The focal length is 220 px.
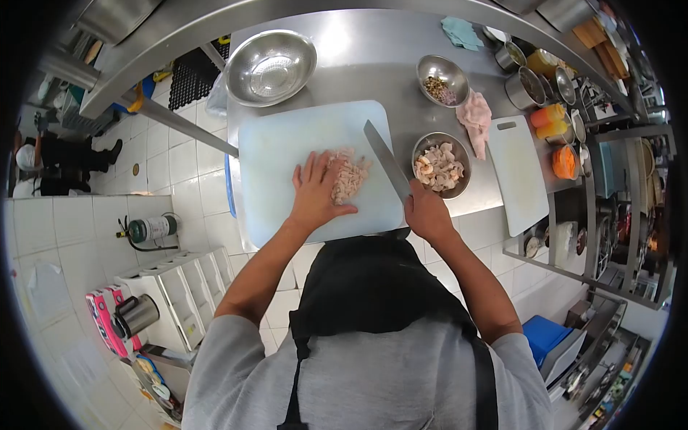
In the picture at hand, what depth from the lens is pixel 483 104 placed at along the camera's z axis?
0.535m

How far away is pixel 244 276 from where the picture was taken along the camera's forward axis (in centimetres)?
37.5

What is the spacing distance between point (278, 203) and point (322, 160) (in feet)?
0.486

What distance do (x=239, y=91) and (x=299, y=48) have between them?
0.195 meters

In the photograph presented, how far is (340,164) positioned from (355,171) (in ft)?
0.137

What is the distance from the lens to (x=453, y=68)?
48.5 cm

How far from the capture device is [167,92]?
3.952ft

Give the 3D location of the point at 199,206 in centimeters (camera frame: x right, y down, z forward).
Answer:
(-100.3, -5.2, 131.6)

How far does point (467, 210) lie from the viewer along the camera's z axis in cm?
58.2

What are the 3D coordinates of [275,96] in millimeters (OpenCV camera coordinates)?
(-178, -307, 501)

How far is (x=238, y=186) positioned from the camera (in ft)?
1.720

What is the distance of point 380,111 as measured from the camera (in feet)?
1.723

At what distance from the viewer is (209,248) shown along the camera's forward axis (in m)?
1.338

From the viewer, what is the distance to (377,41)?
53.38 inches

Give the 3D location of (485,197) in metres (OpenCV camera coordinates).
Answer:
(0.434, -0.051, 0.581)
